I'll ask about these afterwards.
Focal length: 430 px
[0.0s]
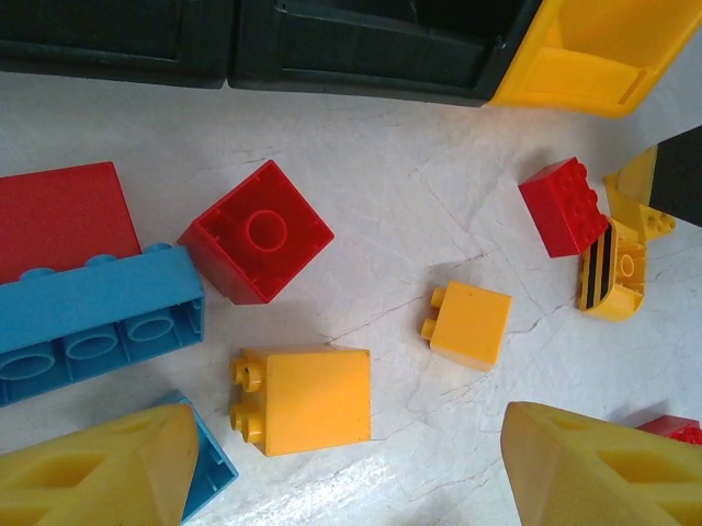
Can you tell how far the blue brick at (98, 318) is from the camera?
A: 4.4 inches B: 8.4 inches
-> A
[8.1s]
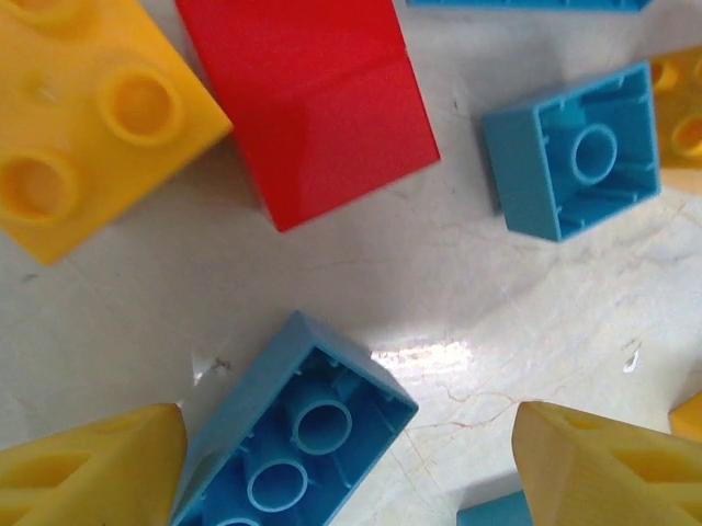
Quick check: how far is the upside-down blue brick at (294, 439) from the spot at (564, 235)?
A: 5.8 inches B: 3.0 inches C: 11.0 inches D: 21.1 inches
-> B
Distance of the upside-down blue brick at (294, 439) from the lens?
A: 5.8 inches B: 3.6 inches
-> B
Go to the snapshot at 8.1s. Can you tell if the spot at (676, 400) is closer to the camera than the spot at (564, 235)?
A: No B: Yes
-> A
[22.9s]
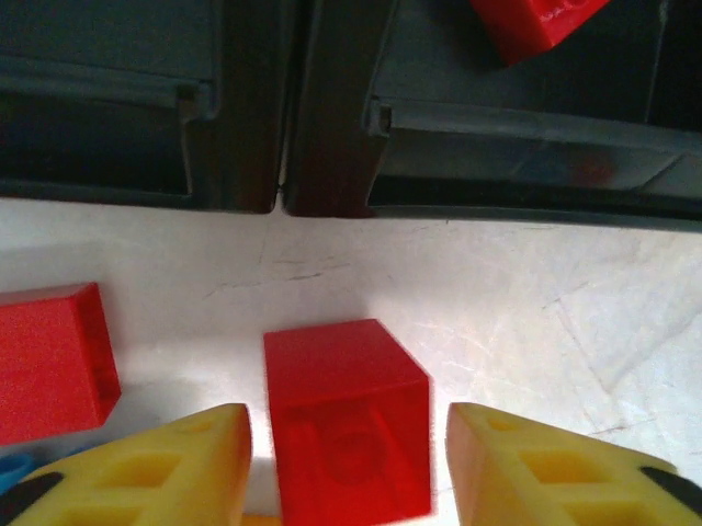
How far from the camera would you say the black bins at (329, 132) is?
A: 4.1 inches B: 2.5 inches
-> B
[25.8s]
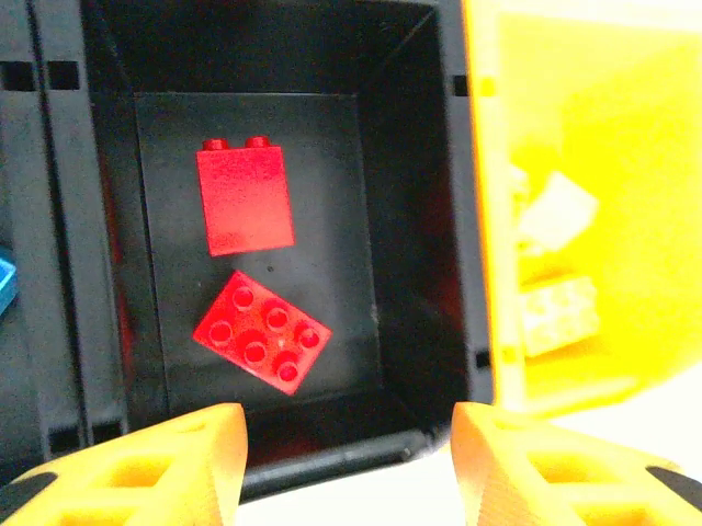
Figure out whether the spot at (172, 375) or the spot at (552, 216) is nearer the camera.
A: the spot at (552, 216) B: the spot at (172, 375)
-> B
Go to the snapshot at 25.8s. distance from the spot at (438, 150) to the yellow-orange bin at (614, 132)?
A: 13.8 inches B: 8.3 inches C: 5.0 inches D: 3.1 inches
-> C
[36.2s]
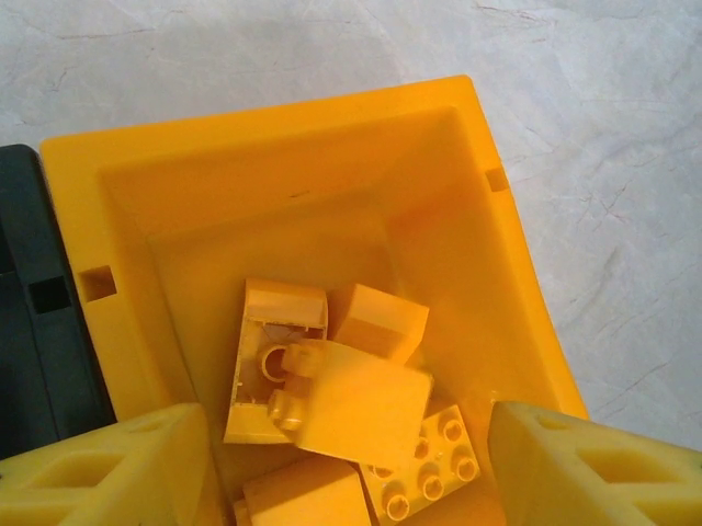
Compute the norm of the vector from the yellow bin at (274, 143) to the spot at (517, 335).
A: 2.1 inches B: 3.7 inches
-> B
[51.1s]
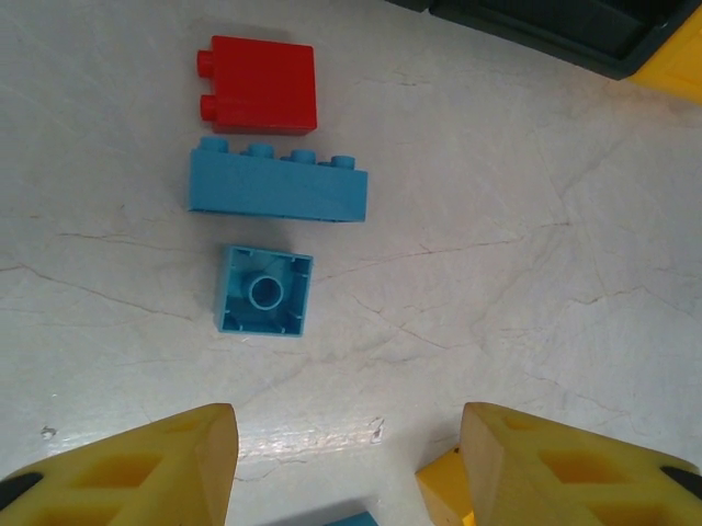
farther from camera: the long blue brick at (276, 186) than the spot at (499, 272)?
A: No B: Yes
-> A
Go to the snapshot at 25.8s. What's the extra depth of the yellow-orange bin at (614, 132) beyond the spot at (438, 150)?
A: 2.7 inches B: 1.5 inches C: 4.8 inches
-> A
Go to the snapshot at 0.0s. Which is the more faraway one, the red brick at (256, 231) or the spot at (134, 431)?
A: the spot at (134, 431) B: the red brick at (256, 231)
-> B
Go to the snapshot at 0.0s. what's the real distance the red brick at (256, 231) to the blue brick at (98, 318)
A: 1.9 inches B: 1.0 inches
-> A
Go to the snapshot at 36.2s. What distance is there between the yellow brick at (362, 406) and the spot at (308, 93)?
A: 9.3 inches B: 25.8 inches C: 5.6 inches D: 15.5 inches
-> C
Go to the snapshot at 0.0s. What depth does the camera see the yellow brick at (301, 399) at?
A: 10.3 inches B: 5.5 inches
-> B
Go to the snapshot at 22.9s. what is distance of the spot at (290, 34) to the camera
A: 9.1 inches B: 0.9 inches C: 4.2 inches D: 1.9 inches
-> D
